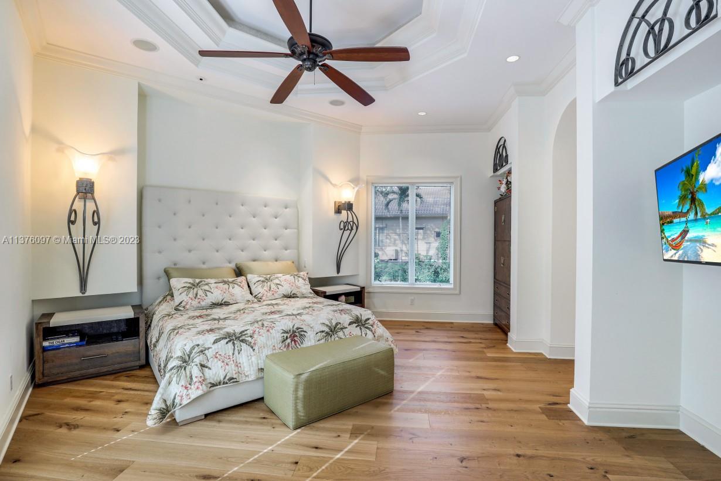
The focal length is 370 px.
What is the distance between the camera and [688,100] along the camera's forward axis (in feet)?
7.30

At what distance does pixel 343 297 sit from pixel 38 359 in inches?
114

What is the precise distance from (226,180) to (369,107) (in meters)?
1.91

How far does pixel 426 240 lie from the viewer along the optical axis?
529 cm

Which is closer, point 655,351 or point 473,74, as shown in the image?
point 655,351

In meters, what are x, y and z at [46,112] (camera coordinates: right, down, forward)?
(-2.56, -1.04, 2.98)

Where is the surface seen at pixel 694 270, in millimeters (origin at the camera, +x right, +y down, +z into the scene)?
(1991, 177, 2184)

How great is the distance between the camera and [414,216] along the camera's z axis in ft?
17.4

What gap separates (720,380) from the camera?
203cm

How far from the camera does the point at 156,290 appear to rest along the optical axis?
370cm

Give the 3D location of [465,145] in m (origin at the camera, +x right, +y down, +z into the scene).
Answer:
(1.47, -1.34, 5.15)

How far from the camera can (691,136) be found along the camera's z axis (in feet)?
7.16

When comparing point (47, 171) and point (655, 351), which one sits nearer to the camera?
point (655, 351)

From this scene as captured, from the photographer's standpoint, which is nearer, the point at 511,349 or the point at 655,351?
the point at 655,351

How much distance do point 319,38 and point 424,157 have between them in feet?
9.76

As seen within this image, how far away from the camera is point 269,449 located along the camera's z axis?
2.09 metres

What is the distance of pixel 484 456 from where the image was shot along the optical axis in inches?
80.0

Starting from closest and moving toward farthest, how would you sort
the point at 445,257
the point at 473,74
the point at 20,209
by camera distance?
the point at 20,209 < the point at 473,74 < the point at 445,257

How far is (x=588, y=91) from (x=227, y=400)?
10.5ft

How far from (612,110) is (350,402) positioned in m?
2.58

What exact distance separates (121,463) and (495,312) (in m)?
4.38

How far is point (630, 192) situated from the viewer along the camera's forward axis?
90.4 inches

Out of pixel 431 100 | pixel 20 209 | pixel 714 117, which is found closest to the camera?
pixel 714 117
